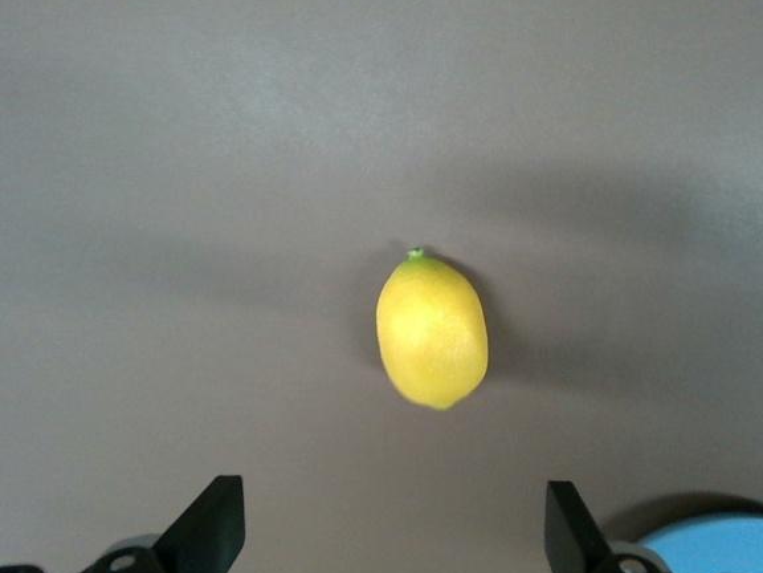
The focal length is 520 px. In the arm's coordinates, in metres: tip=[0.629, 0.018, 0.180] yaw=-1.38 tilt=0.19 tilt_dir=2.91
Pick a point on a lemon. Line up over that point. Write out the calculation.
Lemon: pixel (431, 324)
Where the gripper would land: (425, 369)
Error right in the image ~ 0.003 m
Error up in the image ~ 0.025 m
Image right, in the arm's axes = (cos(yaw), sin(yaw)) = (cos(-1.38), sin(-1.38)) = (0.190, -0.982)
Image up, in the arm's axes = (-sin(yaw), cos(yaw)) = (0.982, 0.190)
Move = error right * image right + error up * image up = 0.003 * (0.190, -0.982) + 0.025 * (0.982, 0.190) = (0.025, 0.002) m
Target = tip + move = (0.629, 0.018) + (0.025, 0.002) = (0.654, 0.020) m
Distance to move = sqrt(0.025**2 + 0.002**2) = 0.025 m
Lined up before moving (within 0.02 m)? 0.025 >= 0.02, so no
